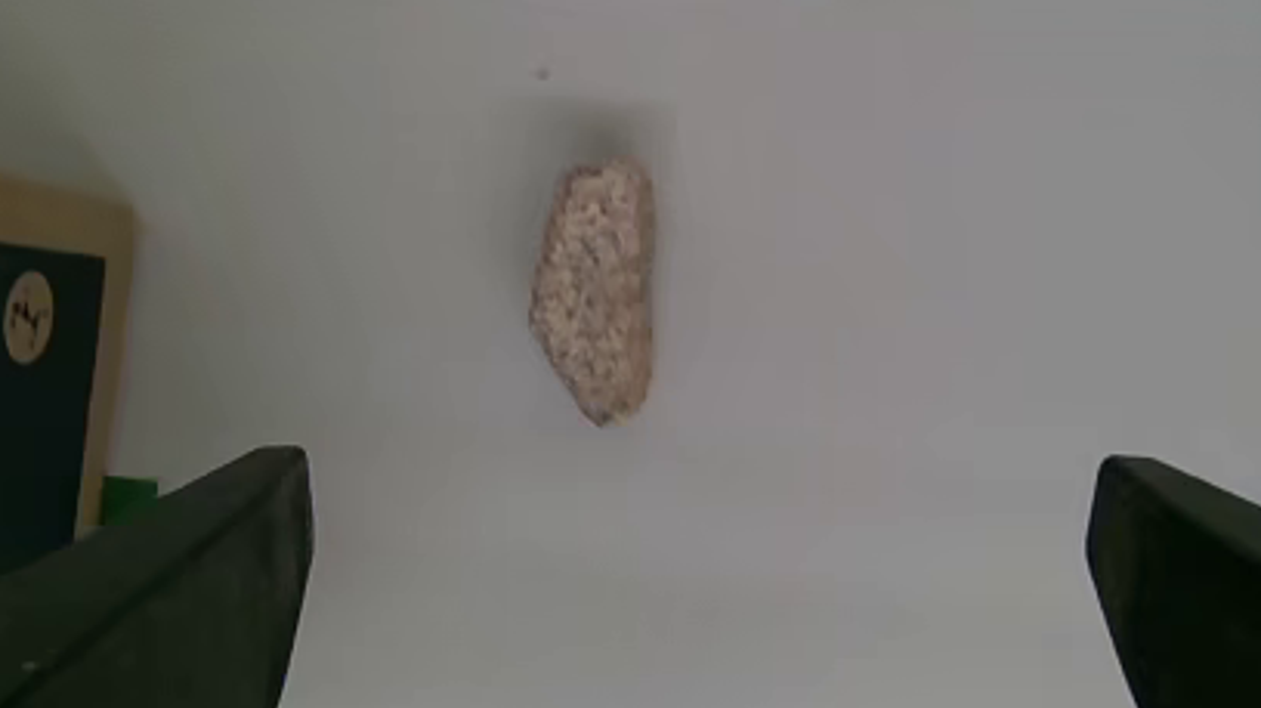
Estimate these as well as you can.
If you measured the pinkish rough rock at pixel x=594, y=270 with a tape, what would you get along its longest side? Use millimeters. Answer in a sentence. It comes to about 65 mm.
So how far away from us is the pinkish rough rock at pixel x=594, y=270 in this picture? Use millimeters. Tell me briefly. 300 mm, roughly.
